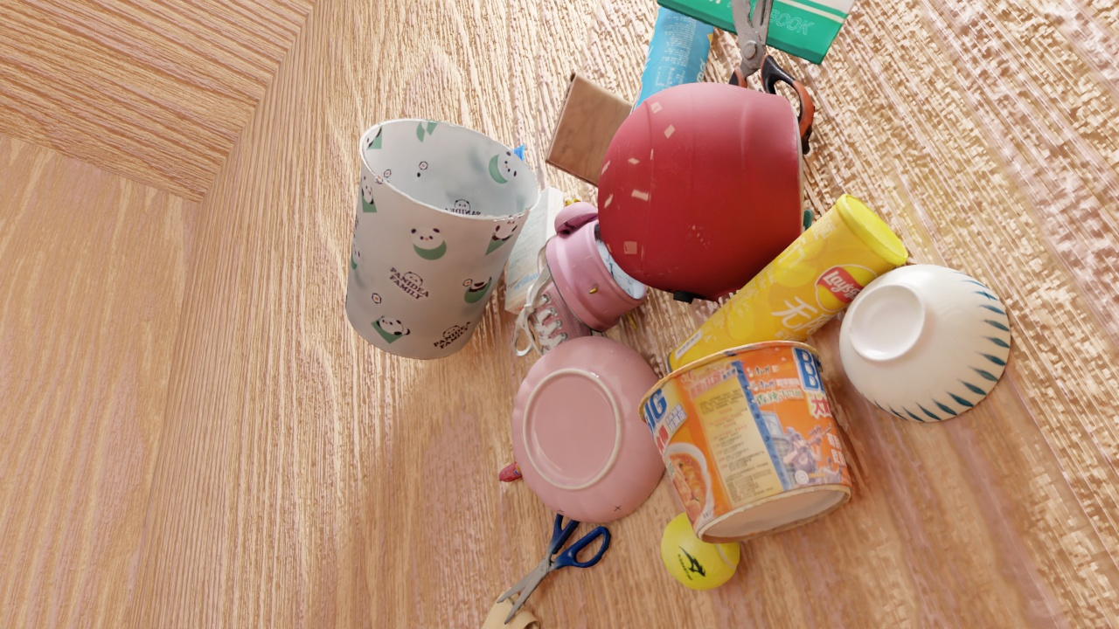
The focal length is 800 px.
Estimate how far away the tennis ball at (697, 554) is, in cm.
67.5
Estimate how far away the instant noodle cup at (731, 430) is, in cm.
62.1
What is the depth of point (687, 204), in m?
0.69
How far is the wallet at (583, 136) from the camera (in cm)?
96.5
